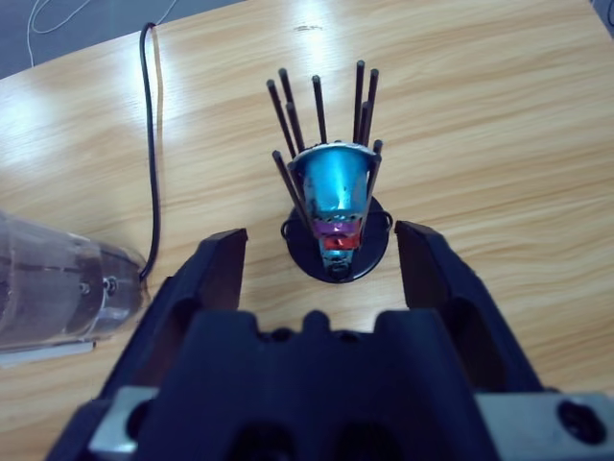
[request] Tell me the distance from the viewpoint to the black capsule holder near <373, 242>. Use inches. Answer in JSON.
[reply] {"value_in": 11.7}
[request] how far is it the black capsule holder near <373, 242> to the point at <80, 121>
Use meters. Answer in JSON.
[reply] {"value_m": 0.417}
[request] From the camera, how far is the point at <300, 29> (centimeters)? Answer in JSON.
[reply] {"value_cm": 37.6}
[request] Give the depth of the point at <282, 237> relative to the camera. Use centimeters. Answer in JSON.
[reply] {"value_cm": 31.7}
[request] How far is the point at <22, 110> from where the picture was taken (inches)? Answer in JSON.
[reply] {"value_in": 15.4}
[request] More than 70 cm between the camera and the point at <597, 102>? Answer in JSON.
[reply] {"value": false}
